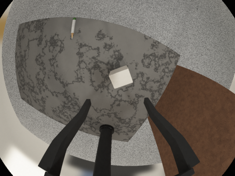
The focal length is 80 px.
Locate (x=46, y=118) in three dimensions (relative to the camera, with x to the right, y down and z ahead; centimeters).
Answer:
(-191.3, 82.0, 163.3)

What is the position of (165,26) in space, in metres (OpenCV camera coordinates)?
(0.669, -0.858, 0.832)

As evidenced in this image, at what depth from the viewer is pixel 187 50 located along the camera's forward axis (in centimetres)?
94.2

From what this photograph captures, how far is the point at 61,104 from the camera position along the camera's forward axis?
40.4cm

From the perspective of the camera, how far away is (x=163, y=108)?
2.273 feet

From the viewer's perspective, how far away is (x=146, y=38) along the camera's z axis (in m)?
0.27

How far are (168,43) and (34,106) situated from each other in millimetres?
1669

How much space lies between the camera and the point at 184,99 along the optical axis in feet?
1.57

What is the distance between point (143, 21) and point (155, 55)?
0.93 m

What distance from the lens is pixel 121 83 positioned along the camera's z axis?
27.6 cm

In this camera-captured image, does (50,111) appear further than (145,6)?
No

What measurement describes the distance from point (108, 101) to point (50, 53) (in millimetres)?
363

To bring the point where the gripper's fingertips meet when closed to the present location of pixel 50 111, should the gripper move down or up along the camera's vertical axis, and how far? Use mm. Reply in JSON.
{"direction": "down", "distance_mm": 142}

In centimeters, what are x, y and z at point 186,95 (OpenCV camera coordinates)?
(49.7, 5.7, 47.1)

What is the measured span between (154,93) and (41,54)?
0.59 meters

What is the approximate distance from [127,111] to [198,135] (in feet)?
1.50

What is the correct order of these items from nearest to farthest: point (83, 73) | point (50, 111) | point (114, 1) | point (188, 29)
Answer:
point (83, 73)
point (50, 111)
point (114, 1)
point (188, 29)

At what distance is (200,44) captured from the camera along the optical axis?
2.783 ft

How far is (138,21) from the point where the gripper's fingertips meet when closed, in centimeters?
116.5

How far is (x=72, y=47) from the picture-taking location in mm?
284

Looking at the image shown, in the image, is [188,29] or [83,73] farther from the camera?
[188,29]

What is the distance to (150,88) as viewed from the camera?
0.35m

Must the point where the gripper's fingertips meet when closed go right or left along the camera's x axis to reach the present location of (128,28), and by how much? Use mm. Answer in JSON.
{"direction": "right", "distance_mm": 40}

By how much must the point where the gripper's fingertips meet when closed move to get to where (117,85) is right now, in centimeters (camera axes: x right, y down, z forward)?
(0.1, -2.7, 15.9)

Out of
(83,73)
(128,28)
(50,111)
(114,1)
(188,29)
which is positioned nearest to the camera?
(128,28)

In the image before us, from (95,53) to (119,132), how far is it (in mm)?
461

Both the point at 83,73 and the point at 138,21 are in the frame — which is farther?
the point at 138,21
